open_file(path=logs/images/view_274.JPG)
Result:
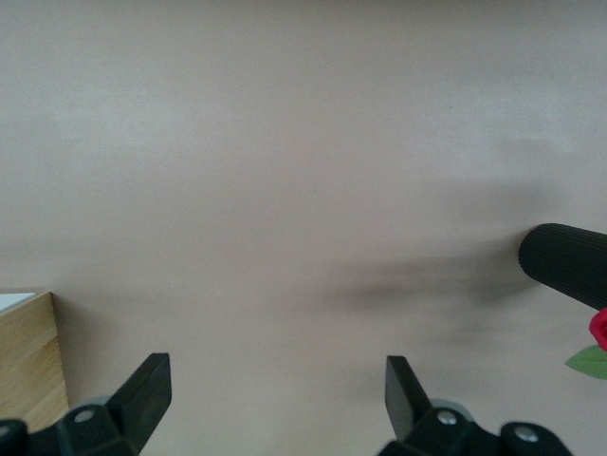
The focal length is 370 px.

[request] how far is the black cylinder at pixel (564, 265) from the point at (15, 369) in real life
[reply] 76.4 centimeters
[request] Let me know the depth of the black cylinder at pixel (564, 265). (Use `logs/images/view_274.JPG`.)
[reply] 47.7 centimeters
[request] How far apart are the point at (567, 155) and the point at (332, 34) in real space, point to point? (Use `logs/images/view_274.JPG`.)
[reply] 40.2 centimeters
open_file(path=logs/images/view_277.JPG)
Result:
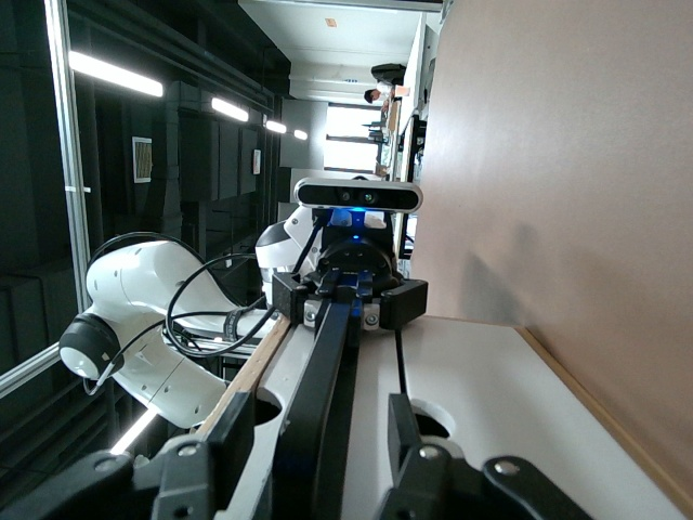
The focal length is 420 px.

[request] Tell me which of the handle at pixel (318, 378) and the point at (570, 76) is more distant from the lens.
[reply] the point at (570, 76)
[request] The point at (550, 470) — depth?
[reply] 17.1 centimeters
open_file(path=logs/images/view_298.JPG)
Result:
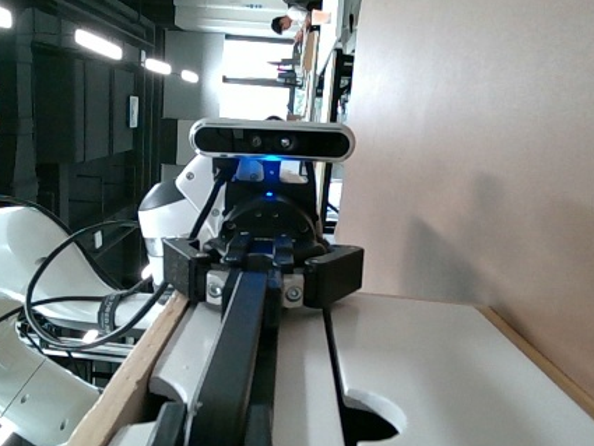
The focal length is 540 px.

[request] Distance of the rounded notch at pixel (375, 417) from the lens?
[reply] 21.9 centimeters
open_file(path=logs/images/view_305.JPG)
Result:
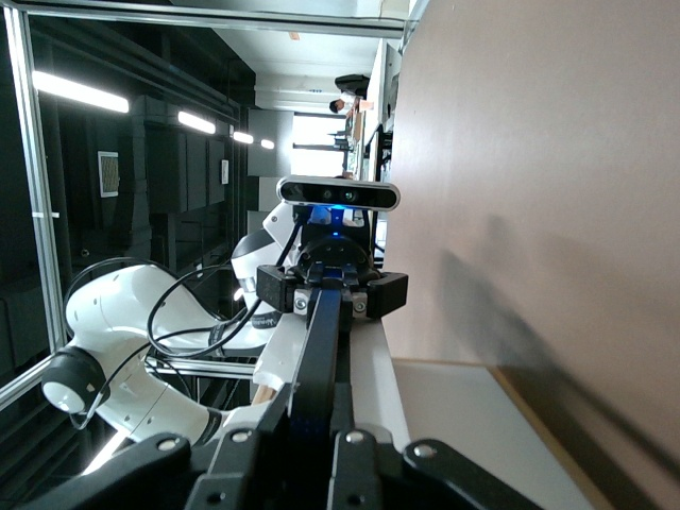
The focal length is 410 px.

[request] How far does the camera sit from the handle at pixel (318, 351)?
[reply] 17.4 centimeters
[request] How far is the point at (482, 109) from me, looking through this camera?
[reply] 46.6 centimeters
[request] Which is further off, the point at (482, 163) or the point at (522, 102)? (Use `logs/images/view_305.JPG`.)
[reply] the point at (482, 163)
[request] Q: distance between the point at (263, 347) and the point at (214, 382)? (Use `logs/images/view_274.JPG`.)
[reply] 10.5 centimeters
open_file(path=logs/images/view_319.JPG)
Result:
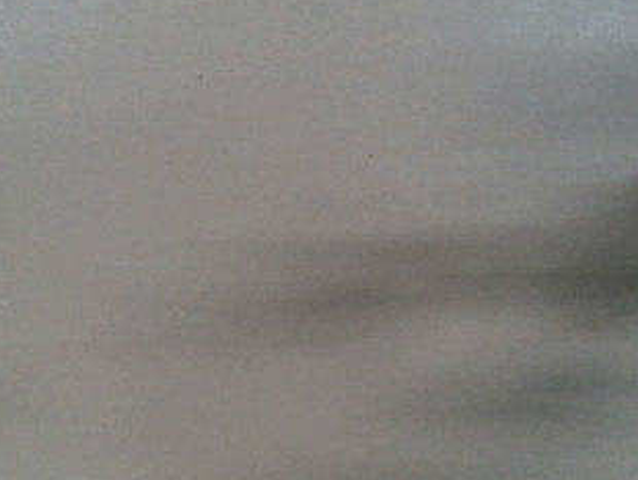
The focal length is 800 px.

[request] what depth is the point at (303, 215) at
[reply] 57.3 centimeters
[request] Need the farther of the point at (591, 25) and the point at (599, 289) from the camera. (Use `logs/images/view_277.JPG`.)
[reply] the point at (591, 25)
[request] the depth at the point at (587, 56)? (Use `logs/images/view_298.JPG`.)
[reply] 28.5 centimeters
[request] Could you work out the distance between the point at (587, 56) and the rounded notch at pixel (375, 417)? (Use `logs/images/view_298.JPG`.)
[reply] 20.9 centimeters
